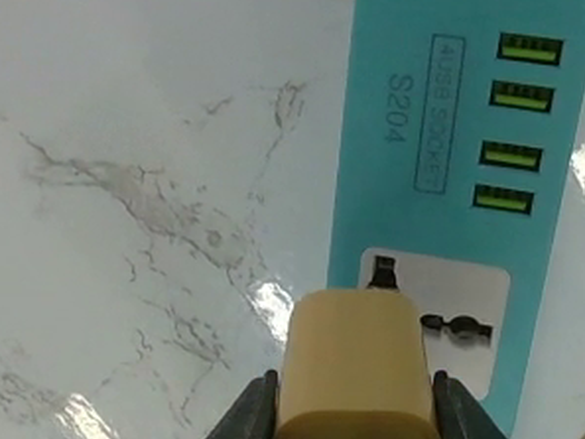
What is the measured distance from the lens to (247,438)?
0.107 metres

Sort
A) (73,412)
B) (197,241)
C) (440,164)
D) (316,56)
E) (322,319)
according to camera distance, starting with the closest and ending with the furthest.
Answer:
(322,319)
(440,164)
(316,56)
(197,241)
(73,412)

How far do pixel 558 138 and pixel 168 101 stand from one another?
0.102m

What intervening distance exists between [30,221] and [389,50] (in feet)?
0.400

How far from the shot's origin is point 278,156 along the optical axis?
0.671 ft

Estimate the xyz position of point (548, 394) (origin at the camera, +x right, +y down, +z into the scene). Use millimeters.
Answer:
(70, 48, 203)

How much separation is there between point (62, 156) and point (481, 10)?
0.123 meters

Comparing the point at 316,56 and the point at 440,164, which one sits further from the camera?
the point at 316,56

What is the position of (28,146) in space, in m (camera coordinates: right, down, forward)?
(-0.072, -0.020, 0.223)

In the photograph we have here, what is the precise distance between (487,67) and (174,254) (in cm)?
10.5

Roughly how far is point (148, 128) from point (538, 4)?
4.20 inches

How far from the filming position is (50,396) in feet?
0.807

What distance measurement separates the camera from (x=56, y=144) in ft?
0.723

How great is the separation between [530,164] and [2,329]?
0.549ft

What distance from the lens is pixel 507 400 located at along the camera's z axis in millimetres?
175

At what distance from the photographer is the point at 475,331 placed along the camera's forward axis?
0.564ft

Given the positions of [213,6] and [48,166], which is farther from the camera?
[48,166]

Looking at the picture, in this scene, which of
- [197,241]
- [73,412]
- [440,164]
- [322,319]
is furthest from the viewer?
[73,412]

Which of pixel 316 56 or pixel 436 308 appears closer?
pixel 436 308

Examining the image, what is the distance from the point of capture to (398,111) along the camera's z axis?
6.46 inches

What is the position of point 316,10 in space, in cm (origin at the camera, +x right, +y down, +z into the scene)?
(0.6, -5.0, 19.2)

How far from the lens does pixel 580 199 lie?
187 mm

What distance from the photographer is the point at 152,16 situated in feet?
0.667
